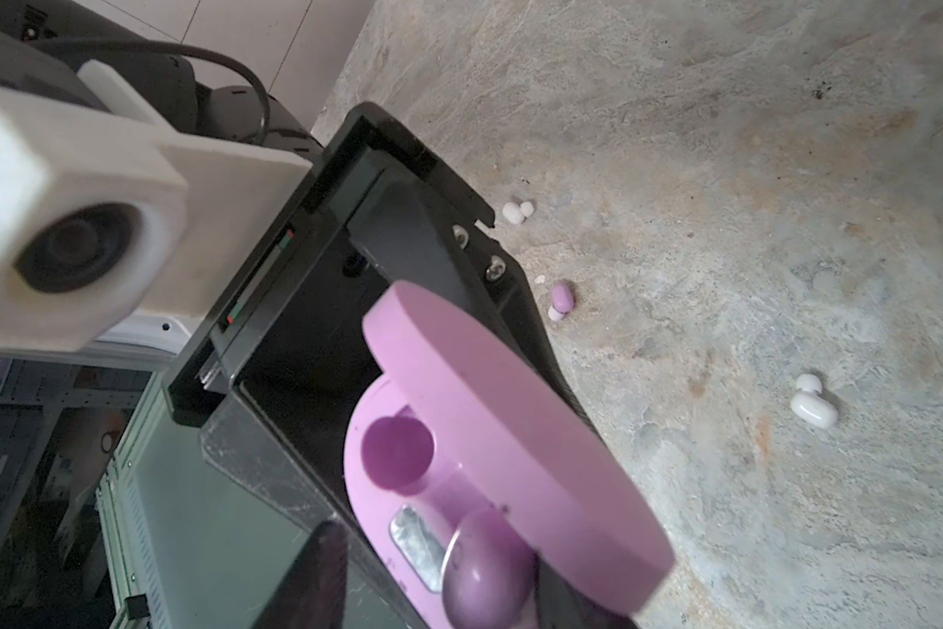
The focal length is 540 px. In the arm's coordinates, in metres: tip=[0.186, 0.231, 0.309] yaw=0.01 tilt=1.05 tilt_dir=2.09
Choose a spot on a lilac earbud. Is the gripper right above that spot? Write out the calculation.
Lilac earbud: at (485, 583)
Spot straight below the gripper: (447, 550)
Gap right in the picture ≈ 0.008 m
Gap up in the picture ≈ -0.004 m
Picture right, in the arm's axes = (cos(yaw), sin(yaw)) = (cos(0.01), sin(0.01)) = (1.000, 0.010)
Picture up, in the arm's axes = (-sin(yaw), cos(yaw)) = (-0.010, 1.000)
Move = gap right * picture right + gap up * picture up = 0.008 * (1.000, 0.010) + (-0.004) * (-0.010, 1.000) = (0.008, -0.004) m
Goal = tip + move = (0.186, 0.231) + (0.008, -0.004) = (0.194, 0.227) m
Distance to move = sqrt(0.008^2 + (-0.004)^2) = 0.009 m
Lined up (within 0.02 m)? 0.009 < 0.02, so yes
